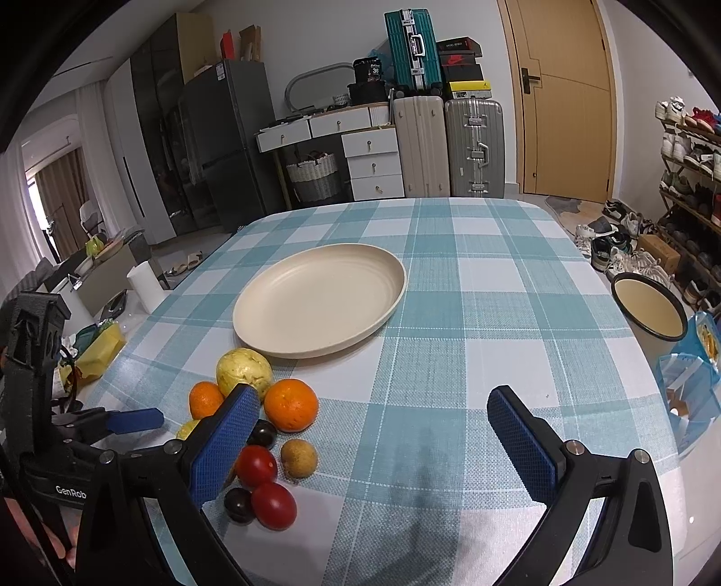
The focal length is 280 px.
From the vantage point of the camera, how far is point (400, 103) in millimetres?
1297

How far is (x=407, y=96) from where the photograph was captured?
51.68 inches

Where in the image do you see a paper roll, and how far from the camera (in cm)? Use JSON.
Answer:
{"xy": [145, 286], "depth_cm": 53.5}

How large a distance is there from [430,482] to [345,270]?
268 mm

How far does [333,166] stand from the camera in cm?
177.6

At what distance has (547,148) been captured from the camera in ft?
5.254

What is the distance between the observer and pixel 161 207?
221.8 cm

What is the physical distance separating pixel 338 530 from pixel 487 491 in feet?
0.315

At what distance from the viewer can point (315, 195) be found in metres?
1.834

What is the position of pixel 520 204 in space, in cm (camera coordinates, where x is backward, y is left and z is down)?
(-48.9, -30.6, -22.2)

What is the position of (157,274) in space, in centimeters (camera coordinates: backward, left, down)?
(-141.1, 143.1, -24.7)

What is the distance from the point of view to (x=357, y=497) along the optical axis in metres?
0.148

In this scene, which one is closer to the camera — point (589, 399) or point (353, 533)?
point (353, 533)

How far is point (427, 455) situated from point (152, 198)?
3.441m

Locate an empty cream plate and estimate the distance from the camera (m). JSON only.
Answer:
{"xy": [320, 298], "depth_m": 0.317}

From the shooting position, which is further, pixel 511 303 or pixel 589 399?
pixel 511 303

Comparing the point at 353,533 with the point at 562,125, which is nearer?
the point at 353,533

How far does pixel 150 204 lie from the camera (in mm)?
2191

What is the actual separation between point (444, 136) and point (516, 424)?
1.740 meters
